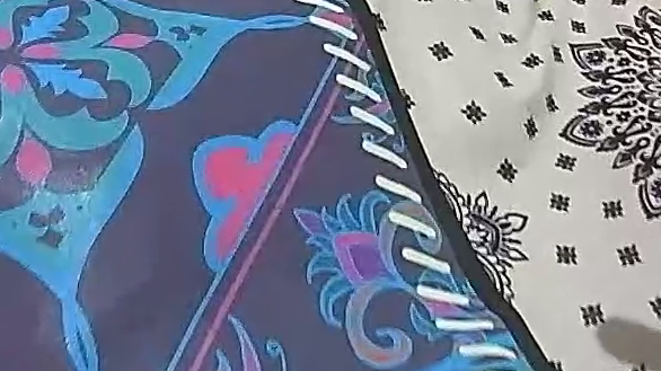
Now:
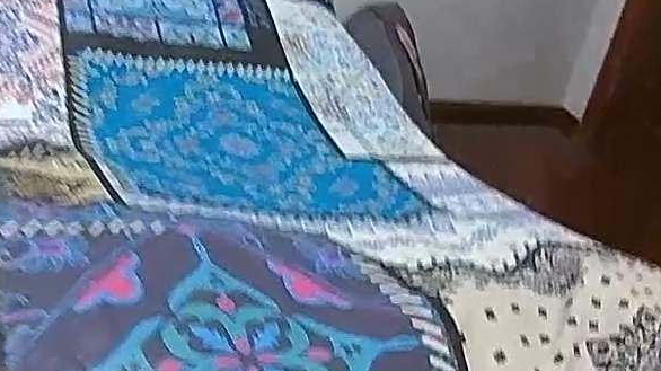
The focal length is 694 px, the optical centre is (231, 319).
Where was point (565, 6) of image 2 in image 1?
out of view
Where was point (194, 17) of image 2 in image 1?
out of view
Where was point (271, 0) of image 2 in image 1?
out of view
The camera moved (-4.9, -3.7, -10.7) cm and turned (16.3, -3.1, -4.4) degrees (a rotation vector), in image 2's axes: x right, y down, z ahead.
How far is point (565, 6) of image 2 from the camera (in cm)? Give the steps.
Match in image 1: out of view, so can't triangulate
Depth by eye ≈ 180.9 cm
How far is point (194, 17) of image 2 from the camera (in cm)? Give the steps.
Match in image 1: out of view, so can't triangulate
Depth by eye ≈ 66.7 cm
